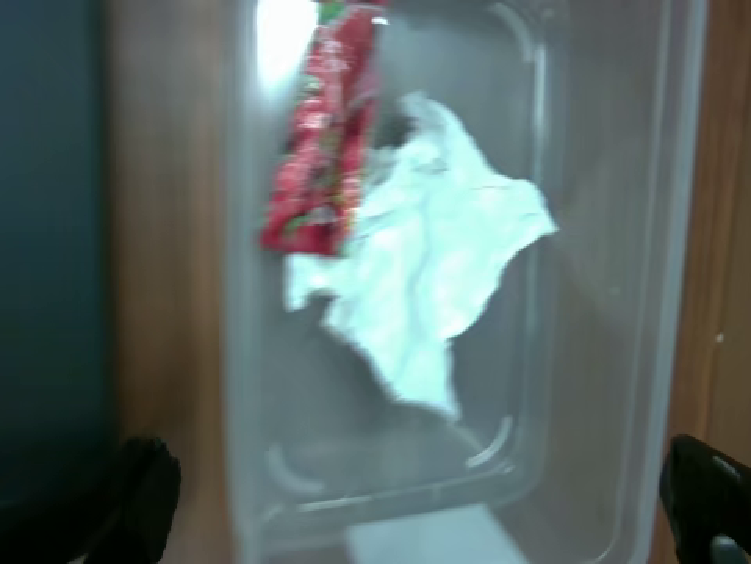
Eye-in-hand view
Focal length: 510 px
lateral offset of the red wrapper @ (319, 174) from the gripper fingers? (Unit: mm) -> left: 48 mm
